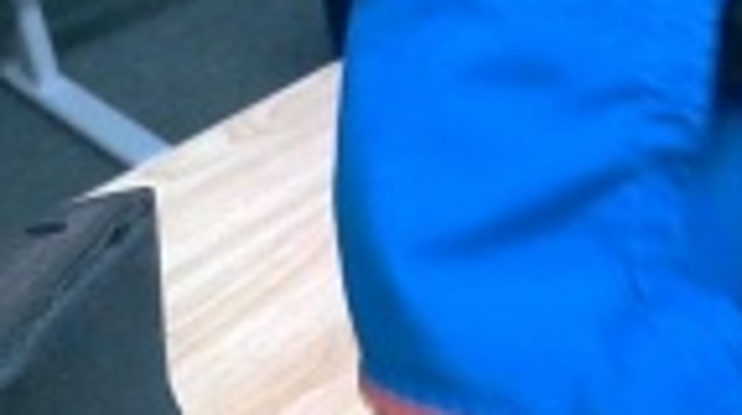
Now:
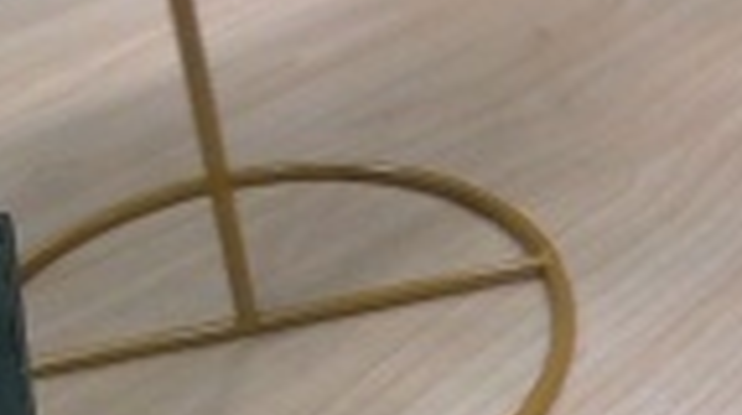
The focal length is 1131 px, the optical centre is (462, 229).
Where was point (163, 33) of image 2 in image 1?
out of view
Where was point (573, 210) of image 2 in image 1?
out of view
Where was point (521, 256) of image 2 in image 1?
out of view
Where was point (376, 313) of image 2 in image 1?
out of view
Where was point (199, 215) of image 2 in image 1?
out of view
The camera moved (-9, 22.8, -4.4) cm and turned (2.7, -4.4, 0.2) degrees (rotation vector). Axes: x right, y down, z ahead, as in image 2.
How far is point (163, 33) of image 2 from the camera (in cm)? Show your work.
Match in image 1: out of view, so can't triangulate
Estimated depth ~ 46.0 cm
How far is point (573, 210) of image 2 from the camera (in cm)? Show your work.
Match in image 1: out of view, so can't triangulate
Estimated depth ~ 32.1 cm
